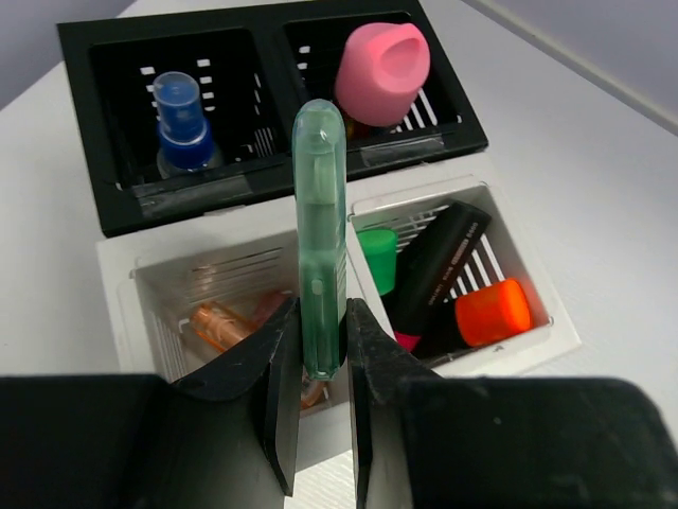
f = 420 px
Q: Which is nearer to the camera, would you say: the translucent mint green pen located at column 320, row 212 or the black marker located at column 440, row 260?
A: translucent mint green pen
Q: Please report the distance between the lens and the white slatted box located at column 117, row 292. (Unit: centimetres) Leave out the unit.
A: 15.2
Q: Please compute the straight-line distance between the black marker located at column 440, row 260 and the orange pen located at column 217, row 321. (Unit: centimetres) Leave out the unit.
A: 12.3
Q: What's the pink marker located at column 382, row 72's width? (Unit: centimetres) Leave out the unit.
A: 4.0
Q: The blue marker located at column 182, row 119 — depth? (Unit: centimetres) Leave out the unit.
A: 16.2
